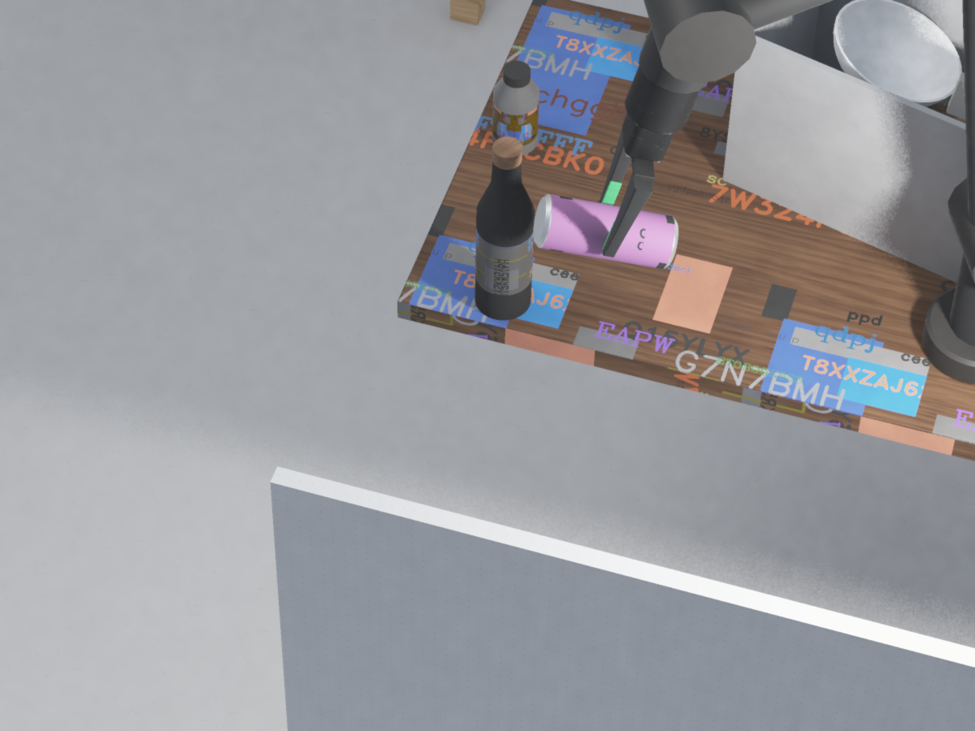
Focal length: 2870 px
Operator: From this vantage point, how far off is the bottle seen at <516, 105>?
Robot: ~3.14 metres
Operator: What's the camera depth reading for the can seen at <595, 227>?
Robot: ~2.76 metres
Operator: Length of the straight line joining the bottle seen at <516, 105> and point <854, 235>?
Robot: ~0.39 metres
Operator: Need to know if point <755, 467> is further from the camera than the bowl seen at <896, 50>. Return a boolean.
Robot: True
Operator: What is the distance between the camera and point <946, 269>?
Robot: ~3.08 metres
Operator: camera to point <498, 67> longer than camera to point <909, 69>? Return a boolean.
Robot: True
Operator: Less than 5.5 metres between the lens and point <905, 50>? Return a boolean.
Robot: True
